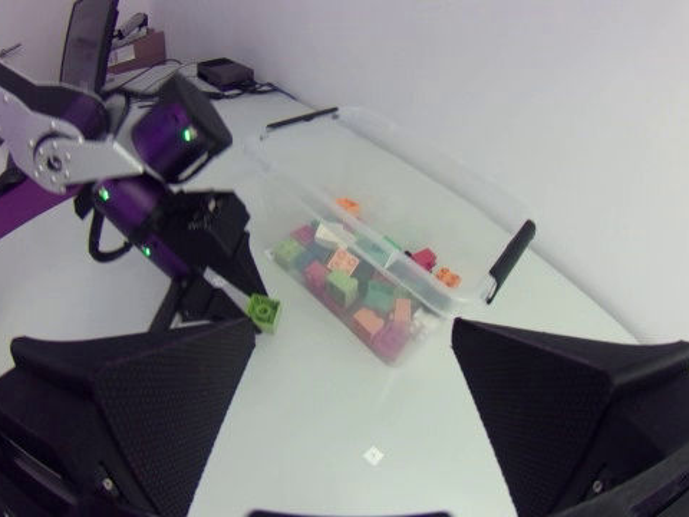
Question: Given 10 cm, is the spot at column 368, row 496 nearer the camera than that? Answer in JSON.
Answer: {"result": false}

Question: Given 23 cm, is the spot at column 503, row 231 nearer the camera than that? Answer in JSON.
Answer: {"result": false}

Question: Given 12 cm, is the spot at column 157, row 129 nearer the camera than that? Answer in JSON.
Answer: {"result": false}

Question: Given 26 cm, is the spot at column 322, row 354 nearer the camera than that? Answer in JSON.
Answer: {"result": false}

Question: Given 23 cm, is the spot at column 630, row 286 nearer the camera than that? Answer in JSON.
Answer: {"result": false}

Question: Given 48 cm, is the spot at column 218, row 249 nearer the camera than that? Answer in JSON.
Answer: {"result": true}

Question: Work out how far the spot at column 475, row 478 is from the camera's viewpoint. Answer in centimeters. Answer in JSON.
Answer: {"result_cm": 27.0}

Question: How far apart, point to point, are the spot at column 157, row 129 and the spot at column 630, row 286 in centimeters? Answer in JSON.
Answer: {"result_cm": 69.4}

